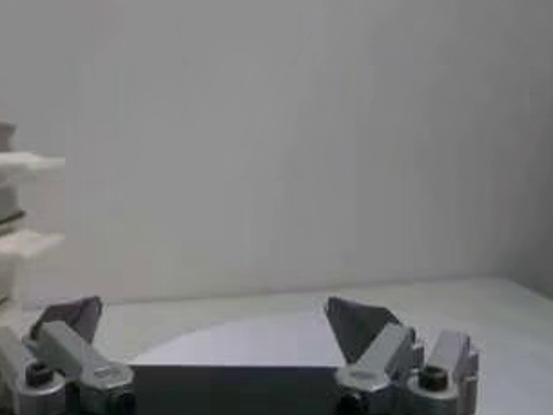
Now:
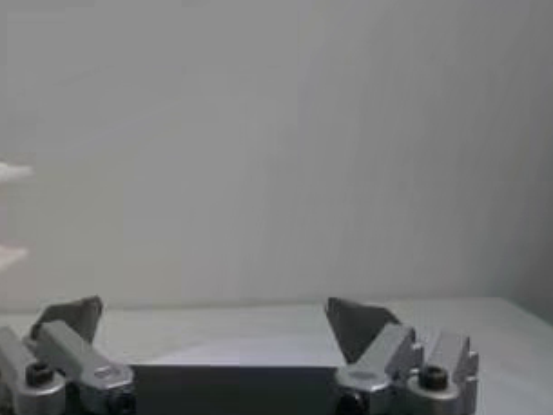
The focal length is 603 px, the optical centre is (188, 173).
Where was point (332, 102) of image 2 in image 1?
[333, 96]
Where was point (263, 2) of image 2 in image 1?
[265, 3]
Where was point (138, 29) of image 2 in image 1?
[146, 32]
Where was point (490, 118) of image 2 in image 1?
[484, 106]
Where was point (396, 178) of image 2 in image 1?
[396, 166]
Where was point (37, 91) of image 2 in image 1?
[50, 94]
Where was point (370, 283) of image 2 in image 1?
[376, 268]
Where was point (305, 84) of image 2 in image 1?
[307, 79]
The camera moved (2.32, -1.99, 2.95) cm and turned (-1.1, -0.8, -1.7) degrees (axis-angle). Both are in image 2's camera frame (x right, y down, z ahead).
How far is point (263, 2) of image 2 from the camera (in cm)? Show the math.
Match in image 1: (265, 3)
Lens distortion: small
Without the rotation = (265, 3) rotated by (1.1, 0.8, 1.7) degrees = (279, -7)
Shift in x = 279 − 263 = 16 px
Pixels from centre = 279 − 188 = 91 px
Depth = (focal length × move right − pixels from centre × move ahead) ÷ shift = (603 × 2.32 − 91 × 2.95) ÷ 16 = (1398.96 − 268.45) ÷ 16 = 1130.51 ÷ 16 = 70.7 cm
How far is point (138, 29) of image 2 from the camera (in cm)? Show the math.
Match in image 1: (146, 32)
Lens distortion: small
Without the rotation = (146, 32) rotated by (1.1, 0.8, 1.7) degrees = (159, 19)
Shift in x = 159 − 138 = 21 px
Pixels from centre = 159 − 188 = -29 px
Depth = (focal length × move right − pixels from centre × move ahead) ÷ shift = (603 × 2.32 − (-29) × 2.95) ÷ 21 = (1398.96 − (-85.55)) ÷ 21 = 1484.51 ÷ 21 = 70.7 cm
